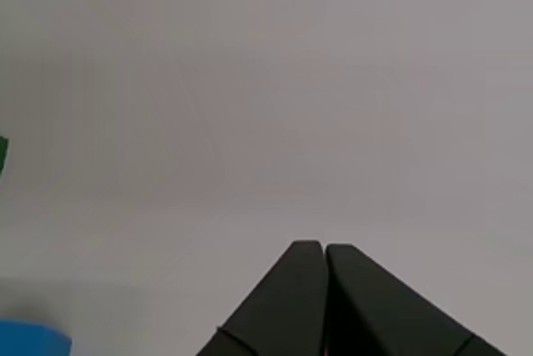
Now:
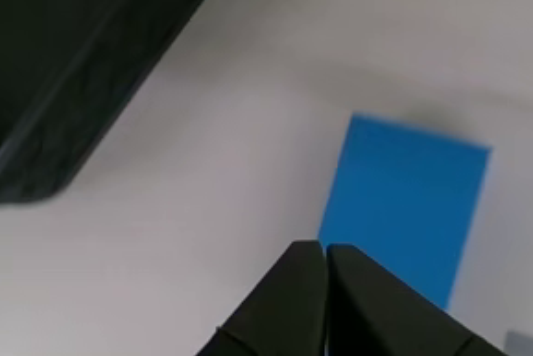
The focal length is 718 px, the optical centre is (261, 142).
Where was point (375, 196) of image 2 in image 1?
out of view
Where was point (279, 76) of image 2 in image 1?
out of view
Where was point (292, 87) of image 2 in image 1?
out of view
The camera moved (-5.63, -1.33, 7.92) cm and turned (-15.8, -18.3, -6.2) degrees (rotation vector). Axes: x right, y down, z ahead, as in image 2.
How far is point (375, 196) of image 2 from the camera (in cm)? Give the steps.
Same point in image 1: out of view, so can't triangulate
Depth ≈ 20.6 cm
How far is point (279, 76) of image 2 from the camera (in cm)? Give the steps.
Same point in image 1: out of view, so can't triangulate
Depth ≈ 25.8 cm
